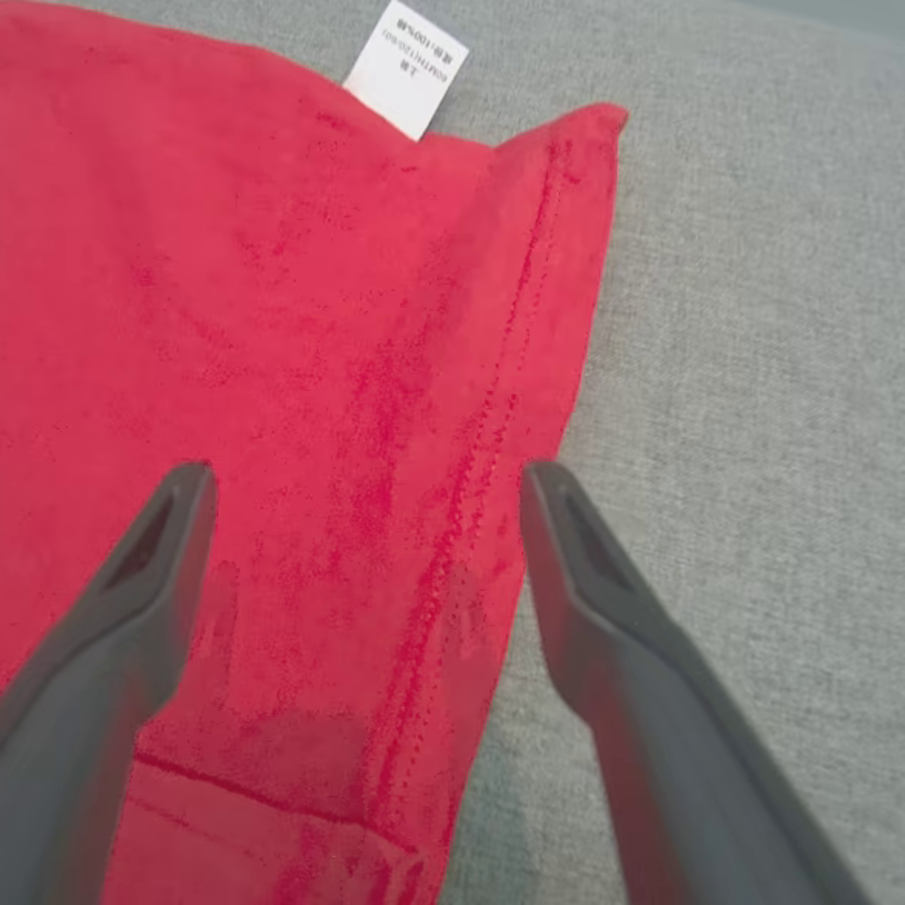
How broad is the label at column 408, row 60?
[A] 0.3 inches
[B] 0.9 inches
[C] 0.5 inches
B
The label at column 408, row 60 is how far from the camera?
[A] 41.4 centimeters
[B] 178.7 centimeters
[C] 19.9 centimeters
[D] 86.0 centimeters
C
